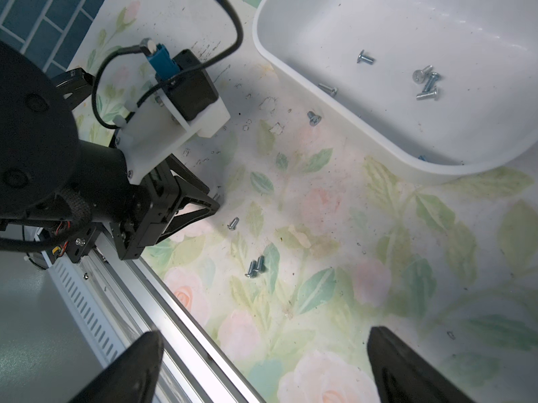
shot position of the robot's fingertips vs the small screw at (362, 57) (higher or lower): Lower
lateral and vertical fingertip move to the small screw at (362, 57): Right by 11.1 centimetres and up by 11.4 centimetres
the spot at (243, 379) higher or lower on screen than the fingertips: Lower
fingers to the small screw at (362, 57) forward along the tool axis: 22.7 centimetres
